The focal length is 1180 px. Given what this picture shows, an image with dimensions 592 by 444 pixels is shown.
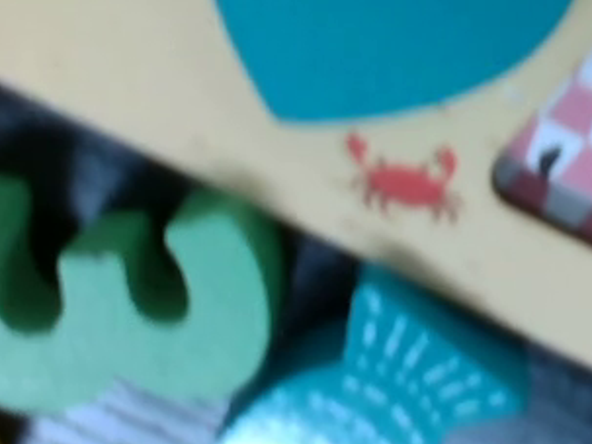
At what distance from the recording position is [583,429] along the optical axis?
0.465ft

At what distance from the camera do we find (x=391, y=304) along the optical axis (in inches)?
4.94

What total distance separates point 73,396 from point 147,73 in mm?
38

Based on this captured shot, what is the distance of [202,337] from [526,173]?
0.040m

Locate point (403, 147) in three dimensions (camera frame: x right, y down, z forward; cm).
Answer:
(1.1, -0.8, 12.3)

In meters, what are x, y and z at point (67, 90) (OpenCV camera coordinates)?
(-0.024, -0.014, 0.127)

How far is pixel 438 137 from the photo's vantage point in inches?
4.81

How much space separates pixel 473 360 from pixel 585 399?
0.021 meters

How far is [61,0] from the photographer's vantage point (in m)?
0.123

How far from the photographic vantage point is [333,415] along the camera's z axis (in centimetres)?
13.2

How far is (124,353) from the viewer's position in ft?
0.436

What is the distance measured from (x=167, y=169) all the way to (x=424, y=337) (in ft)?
0.117

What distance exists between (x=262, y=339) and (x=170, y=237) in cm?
1.5

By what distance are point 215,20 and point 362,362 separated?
1.57 inches

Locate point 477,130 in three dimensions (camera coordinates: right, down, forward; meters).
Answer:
(0.019, -0.010, 0.121)

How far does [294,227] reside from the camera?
0.450 ft

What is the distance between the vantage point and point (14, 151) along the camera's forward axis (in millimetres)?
139

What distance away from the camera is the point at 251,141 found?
126 mm
